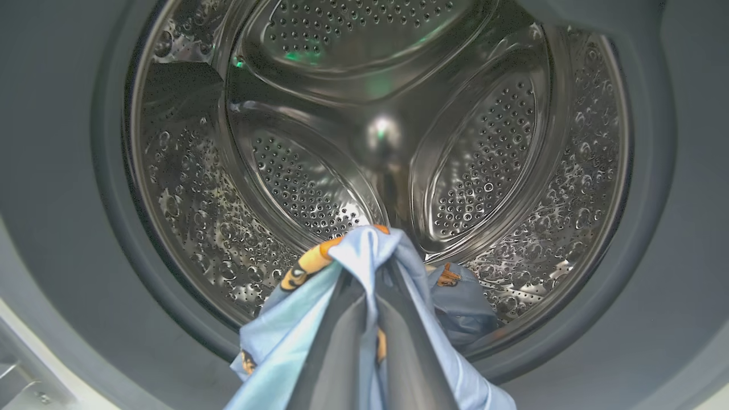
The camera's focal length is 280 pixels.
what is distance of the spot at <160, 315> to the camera 7.0 in
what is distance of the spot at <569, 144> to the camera 14.0 in
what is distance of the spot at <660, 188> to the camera 5.4 in
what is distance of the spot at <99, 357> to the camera 5.3 in
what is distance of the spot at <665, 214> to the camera 5.3 in
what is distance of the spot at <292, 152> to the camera 18.1 in
